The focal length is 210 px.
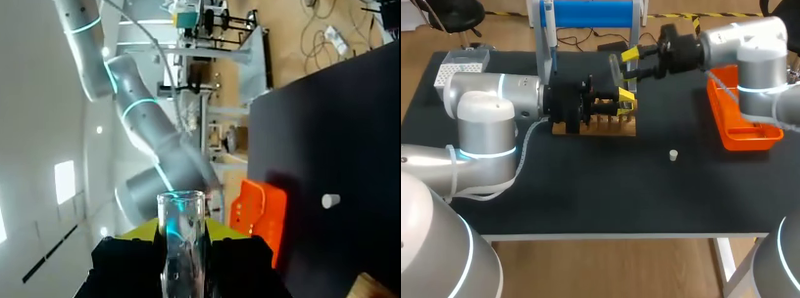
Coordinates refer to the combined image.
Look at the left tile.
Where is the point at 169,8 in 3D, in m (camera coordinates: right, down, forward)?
(-0.539, -2.884, 3.521)

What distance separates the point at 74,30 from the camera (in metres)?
0.345

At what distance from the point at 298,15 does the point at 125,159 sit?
4.847 metres

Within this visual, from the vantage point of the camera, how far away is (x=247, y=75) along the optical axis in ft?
7.754

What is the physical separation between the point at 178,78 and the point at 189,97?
68.0cm

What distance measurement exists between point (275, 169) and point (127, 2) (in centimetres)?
644.9

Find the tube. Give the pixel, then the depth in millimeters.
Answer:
(179,280), 99 millimeters

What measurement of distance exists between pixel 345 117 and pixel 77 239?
3947mm

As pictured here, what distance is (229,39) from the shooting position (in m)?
3.242

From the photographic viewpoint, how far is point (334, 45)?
1.004 metres

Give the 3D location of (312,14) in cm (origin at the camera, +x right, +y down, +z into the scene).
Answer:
(88.6, -100.3, 116.3)

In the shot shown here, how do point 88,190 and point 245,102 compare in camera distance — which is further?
point 88,190

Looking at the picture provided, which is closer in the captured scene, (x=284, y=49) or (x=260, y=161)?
(x=260, y=161)

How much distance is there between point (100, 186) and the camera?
4.200m

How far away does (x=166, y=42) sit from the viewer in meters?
5.147

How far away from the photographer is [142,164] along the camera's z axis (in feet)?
16.923

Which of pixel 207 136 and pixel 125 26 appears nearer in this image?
pixel 207 136

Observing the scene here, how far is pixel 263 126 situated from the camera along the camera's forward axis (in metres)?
0.561
